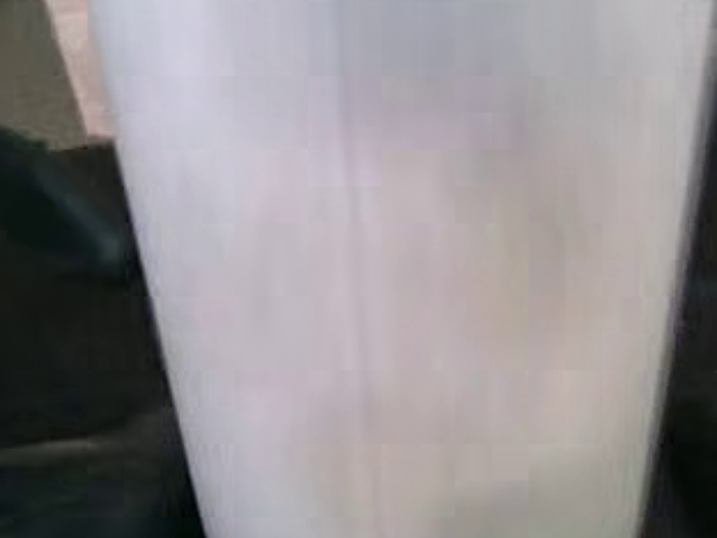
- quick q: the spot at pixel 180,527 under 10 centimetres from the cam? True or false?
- True
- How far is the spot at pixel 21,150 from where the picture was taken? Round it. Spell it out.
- Twenty-four centimetres
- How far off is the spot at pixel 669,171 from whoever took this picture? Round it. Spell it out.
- Six centimetres
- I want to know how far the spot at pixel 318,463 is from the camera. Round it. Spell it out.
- Six centimetres
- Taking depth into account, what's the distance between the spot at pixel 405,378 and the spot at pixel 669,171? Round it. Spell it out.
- Two centimetres
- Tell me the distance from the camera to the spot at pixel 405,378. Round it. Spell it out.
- Six centimetres
